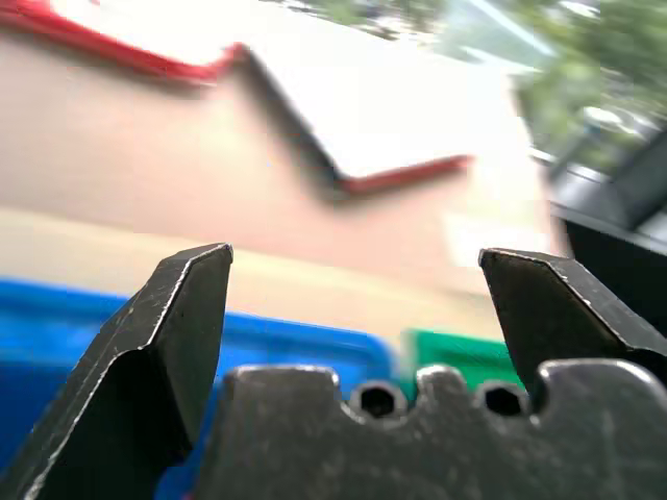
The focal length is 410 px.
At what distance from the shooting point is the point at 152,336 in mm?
59

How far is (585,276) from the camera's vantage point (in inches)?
2.82

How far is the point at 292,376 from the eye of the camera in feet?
0.17

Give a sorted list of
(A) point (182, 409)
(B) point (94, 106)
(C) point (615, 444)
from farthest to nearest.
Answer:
(B) point (94, 106), (A) point (182, 409), (C) point (615, 444)

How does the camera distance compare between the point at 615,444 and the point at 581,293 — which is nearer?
the point at 615,444

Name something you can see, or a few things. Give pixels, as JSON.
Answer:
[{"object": "tabletop", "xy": [126, 156]}]

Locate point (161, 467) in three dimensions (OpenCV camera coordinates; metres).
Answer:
(-0.027, 0.035, 0.065)

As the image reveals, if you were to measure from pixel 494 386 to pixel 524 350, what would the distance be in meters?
0.03

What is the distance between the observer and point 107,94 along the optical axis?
1.002ft

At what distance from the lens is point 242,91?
0.36 m

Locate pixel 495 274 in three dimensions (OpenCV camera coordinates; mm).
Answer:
(40, 6, 97)

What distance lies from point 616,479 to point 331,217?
265 millimetres

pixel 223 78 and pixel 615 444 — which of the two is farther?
pixel 223 78

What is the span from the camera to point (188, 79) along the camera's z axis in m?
0.34

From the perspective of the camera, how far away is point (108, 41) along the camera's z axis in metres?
0.31

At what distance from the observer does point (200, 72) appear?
0.34m

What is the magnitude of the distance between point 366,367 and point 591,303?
0.15 m

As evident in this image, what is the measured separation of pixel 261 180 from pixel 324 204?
50 millimetres
